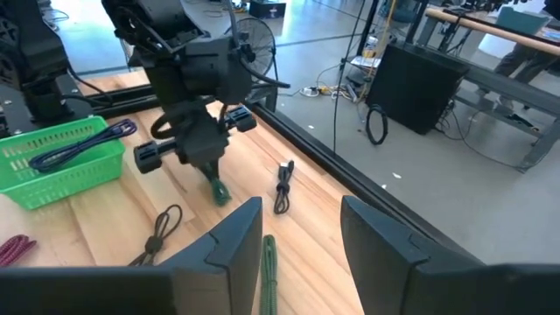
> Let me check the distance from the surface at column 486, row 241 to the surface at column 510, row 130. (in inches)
approx 64.9 in
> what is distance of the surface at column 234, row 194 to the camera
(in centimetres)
Depth: 46.8 cm.
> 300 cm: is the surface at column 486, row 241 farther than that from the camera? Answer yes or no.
no
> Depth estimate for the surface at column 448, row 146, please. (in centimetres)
Maybe 231.8 cm.
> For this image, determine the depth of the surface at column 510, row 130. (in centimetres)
I'd estimate 268.3 cm.
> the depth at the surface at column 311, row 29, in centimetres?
422.0 cm, roughly.
